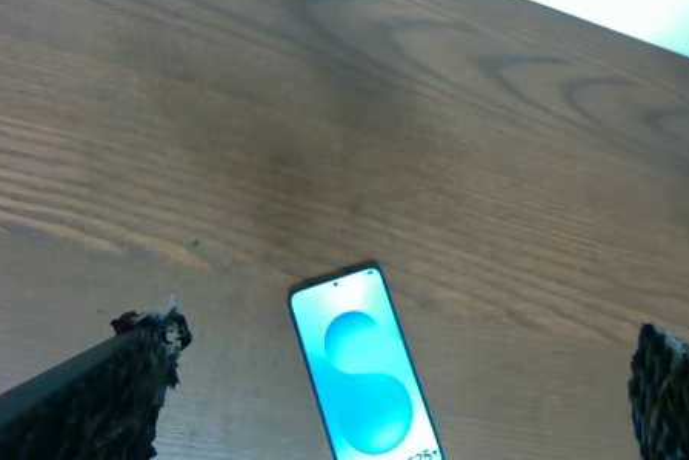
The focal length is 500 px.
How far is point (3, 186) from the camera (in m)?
0.347
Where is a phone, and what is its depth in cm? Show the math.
Pixel: (348, 328)
Edges: (314, 389), (409, 357)
Span in pixels = sqrt((409 - 314)**2 + (389 - 357)**2) = 100 px
Real span ~ 7.4 cm
Depth = focal length * real span / span in pixels = 500 * 7.4 / 100 = 37.0 cm
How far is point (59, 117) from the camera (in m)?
0.372
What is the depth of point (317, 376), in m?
0.361
